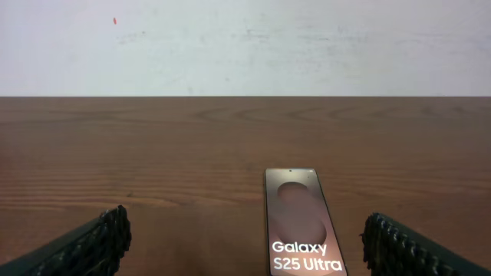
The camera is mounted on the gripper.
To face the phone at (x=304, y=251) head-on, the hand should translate 60 millimetres to the right and 146 millimetres down.
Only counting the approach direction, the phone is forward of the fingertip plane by 108 millimetres.
